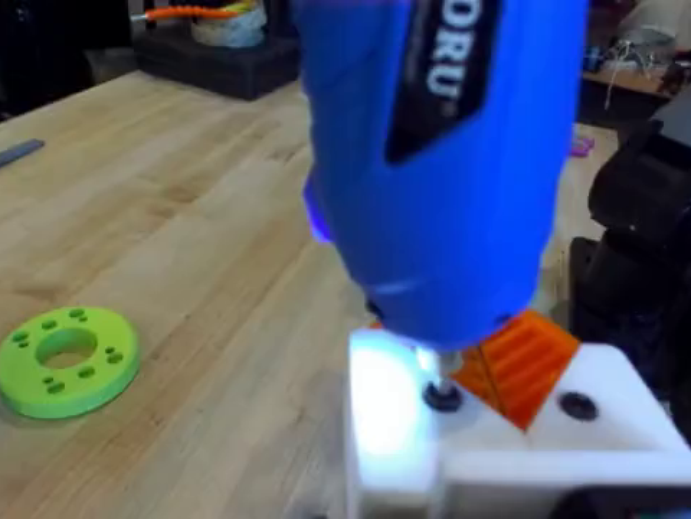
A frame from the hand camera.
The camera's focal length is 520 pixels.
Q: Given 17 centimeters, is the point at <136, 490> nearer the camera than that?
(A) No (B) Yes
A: (A)
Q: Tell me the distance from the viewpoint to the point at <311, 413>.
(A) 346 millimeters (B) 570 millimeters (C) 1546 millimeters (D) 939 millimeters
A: (A)
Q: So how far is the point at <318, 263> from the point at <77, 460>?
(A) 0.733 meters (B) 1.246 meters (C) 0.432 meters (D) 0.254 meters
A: (D)
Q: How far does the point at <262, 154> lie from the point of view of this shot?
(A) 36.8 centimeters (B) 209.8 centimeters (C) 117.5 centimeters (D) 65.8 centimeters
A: (D)
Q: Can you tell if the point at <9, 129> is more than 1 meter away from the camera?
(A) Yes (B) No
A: (B)
